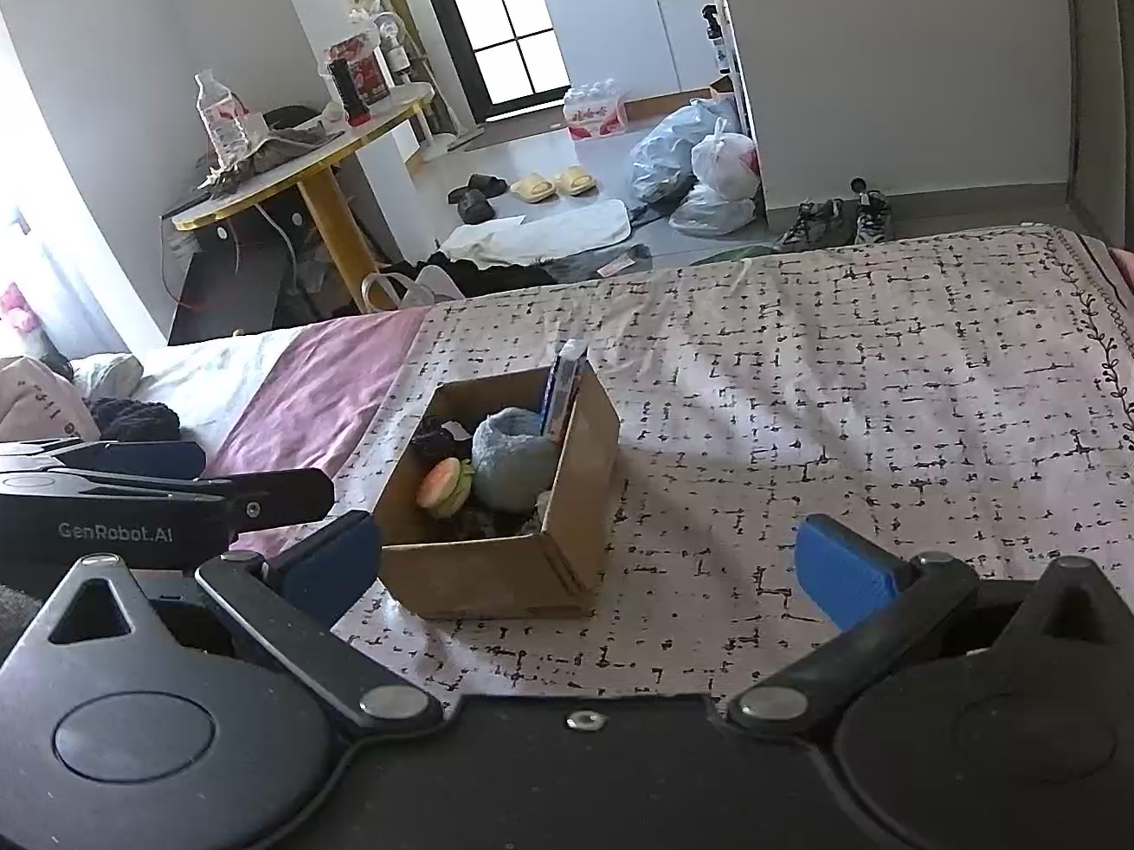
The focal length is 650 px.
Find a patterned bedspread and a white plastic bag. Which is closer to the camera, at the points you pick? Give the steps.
Patterned bedspread: at (979, 397), depth ≈ 51.4 cm
White plastic bag: at (594, 112), depth ≈ 268.4 cm
Comparison: 51.4 < 268.4
Closer to the camera: patterned bedspread
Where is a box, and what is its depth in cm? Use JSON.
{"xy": [550, 569], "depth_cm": 41.4}
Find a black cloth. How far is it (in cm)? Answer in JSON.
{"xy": [127, 421], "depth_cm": 80.2}
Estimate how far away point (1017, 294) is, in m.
0.580
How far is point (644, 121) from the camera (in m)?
2.722
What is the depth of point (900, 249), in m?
0.706
